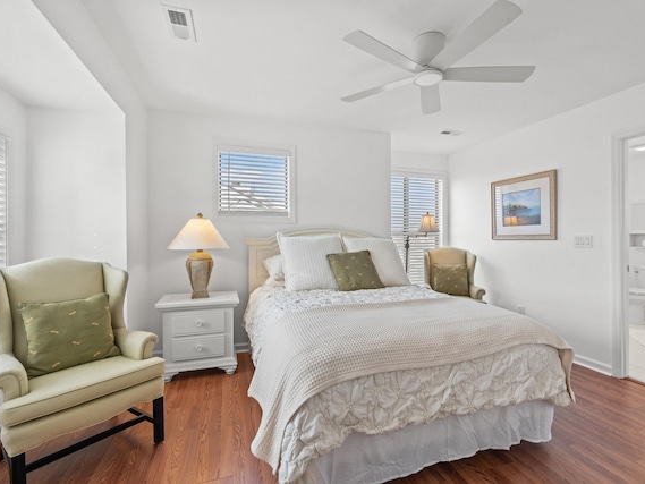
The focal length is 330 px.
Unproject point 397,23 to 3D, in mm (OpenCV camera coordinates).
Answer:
(450, -1309, 1958)

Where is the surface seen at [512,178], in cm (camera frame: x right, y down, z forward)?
(227, -76, 387)

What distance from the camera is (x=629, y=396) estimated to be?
246 cm

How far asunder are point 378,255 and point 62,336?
239 cm

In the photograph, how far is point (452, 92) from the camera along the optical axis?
9.51 ft

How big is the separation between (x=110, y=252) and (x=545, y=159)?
4.29 meters

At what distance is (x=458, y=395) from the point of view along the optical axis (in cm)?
160

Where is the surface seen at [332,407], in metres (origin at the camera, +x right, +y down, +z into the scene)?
(0.04, 0.70, 1.39)

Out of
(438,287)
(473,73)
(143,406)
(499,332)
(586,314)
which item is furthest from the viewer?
(438,287)

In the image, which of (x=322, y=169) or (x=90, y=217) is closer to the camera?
(x=90, y=217)

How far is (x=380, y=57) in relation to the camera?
6.37 feet

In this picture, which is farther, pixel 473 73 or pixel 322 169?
pixel 322 169

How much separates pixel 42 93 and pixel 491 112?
151 inches

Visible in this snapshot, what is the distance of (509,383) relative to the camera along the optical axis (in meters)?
1.70

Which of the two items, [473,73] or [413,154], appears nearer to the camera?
[473,73]

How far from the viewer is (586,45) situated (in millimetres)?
2141

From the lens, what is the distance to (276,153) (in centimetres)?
370

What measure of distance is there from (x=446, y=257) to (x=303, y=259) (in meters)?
2.17

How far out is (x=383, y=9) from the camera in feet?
6.06

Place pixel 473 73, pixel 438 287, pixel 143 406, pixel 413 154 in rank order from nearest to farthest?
pixel 473 73 → pixel 143 406 → pixel 438 287 → pixel 413 154

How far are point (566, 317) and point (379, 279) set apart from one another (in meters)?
2.03

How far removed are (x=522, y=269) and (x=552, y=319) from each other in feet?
2.03

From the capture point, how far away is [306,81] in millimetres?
2712
